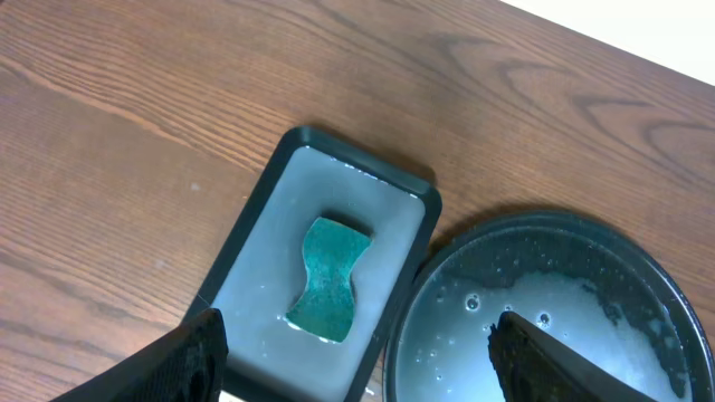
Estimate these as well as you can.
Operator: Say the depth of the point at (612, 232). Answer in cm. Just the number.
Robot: 42.3
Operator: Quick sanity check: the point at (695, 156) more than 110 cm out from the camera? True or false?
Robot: False.
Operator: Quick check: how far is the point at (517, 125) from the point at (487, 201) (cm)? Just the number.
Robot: 10.9
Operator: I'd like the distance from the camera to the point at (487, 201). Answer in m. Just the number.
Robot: 0.433
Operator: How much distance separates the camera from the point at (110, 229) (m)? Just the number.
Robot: 0.398
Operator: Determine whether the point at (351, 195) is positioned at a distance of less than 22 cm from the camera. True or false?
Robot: False.
